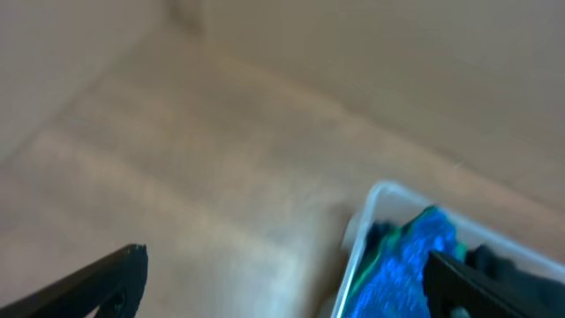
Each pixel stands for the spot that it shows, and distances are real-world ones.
spatial distance the spot at (193, 71) to the spot at (494, 167)	737 millimeters.
the spot at (7, 204) depth estimate	477 millimeters.
deeper of the spot at (101, 62) and the spot at (0, 200)	The spot at (101, 62).
depth separation the spot at (451, 81) to the spot at (193, 71)	128 millimeters.
proximity winner the spot at (547, 128) vs the spot at (494, 167)	The spot at (547, 128).
